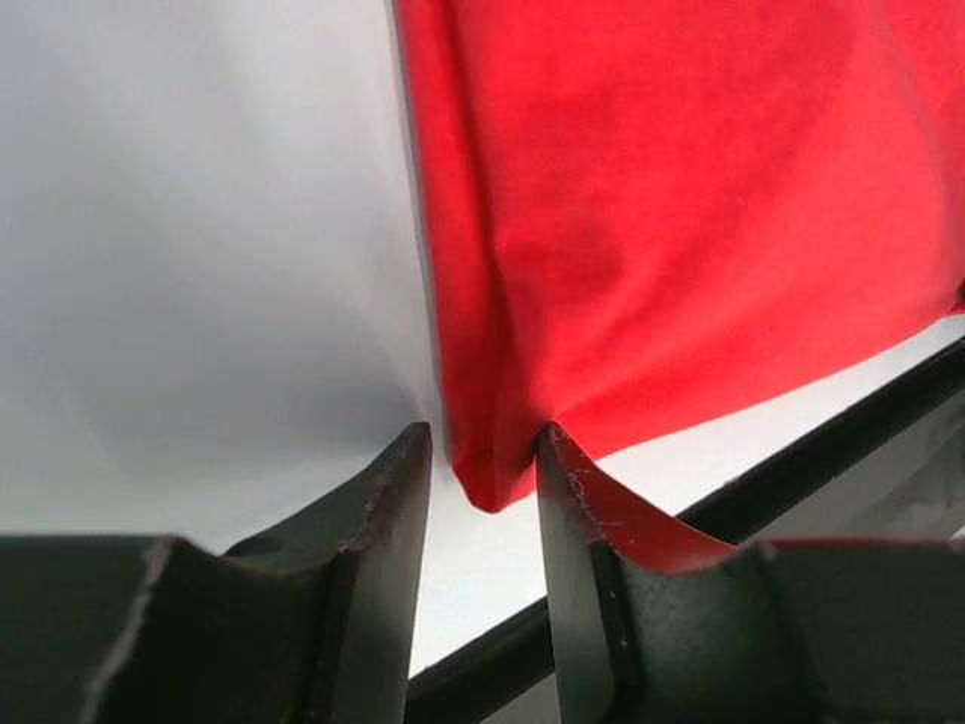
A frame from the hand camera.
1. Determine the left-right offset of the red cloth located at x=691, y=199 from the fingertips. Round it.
right: 2 inches
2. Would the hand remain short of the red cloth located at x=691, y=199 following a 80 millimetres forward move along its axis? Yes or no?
no
